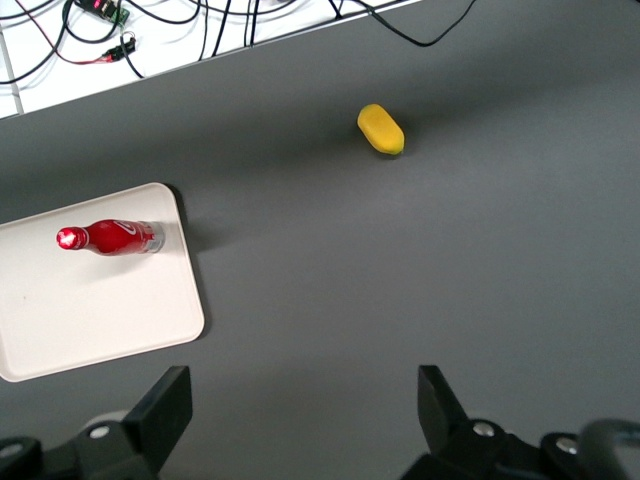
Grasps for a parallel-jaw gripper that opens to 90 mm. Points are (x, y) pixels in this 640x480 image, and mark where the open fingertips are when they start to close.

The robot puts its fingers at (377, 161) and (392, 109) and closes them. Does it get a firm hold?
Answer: Yes

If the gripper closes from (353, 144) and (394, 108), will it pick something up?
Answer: Yes

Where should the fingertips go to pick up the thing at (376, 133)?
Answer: [[354, 131], [406, 133]]

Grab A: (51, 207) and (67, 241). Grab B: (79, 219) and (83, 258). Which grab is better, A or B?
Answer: B

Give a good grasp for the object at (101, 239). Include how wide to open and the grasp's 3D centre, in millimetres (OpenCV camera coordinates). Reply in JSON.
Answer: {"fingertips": [[71, 260], [95, 216]], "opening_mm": 66, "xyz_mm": [-308, -2, 488]}

